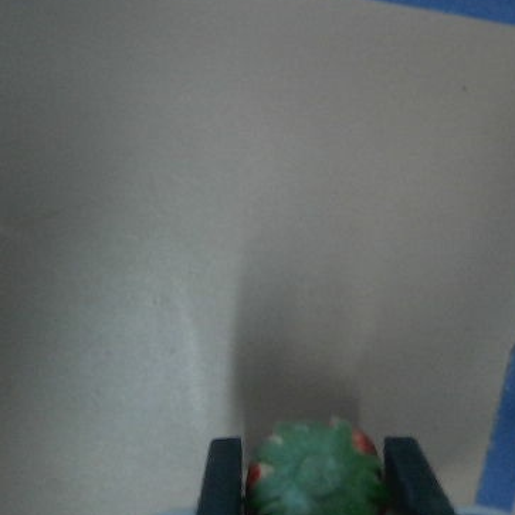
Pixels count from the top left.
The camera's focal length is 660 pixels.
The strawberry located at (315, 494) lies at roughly 13.5 centimeters from the camera.
